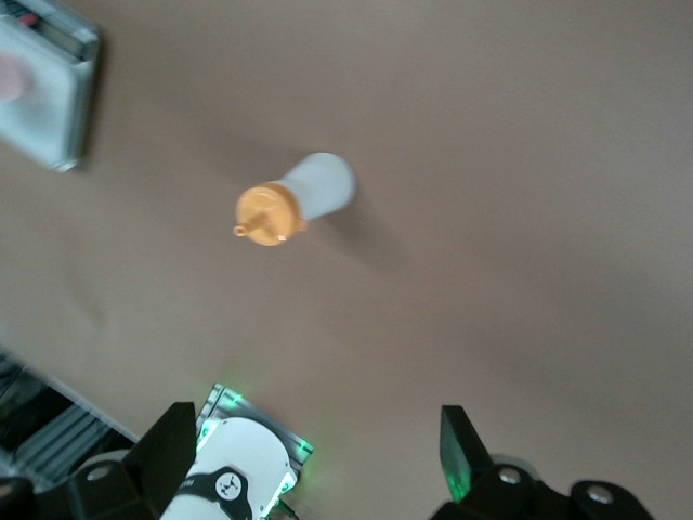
Identify whichever of the surface at 584,215 and the surface at 15,193 lies farther from the camera.
The surface at 15,193.
whats closer to the camera the surface at 426,313 or the surface at 149,404
The surface at 426,313.
I need to know: is the surface at 625,485 over 9 inches from the camera? Yes or no?
Yes.
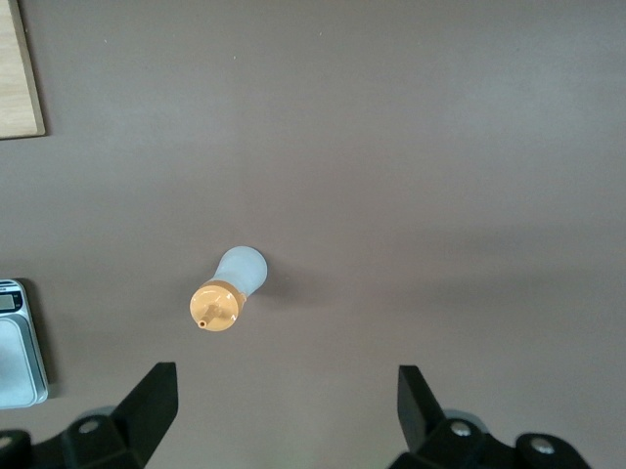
Identify whichever of the surface at 410,84 and the surface at 336,416 lies farther from the camera.
The surface at 336,416.
whats closer to the camera the surface at 488,206 or the surface at 206,436
The surface at 488,206.
I need to know: is the surface at 559,33 over 10 inches from the camera? Yes or no?
Yes.
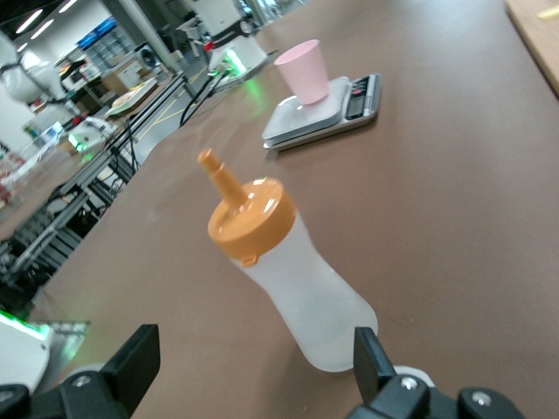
Identify whichever of the surface at 396,27 and the surface at 414,345 lies farther from the camera.
The surface at 396,27.
whats closer to the camera the surface at 392,344 or the surface at 251,250
The surface at 251,250.
I need to know: is the surface at 348,216 over 7 inches from the camera? Yes or no?
Yes.
